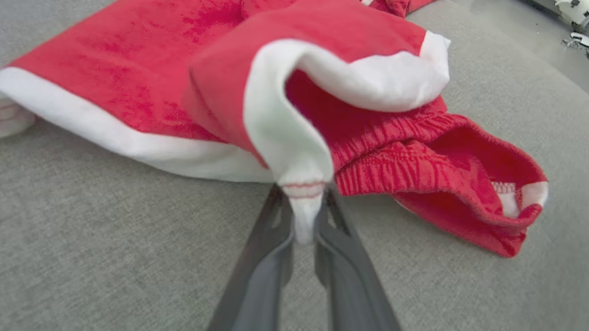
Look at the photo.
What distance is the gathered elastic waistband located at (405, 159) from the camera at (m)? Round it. 0.14
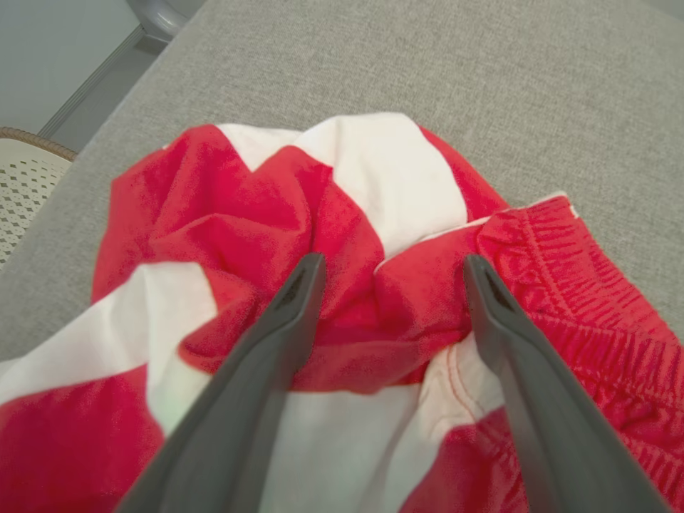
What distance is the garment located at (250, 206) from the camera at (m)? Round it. 0.11
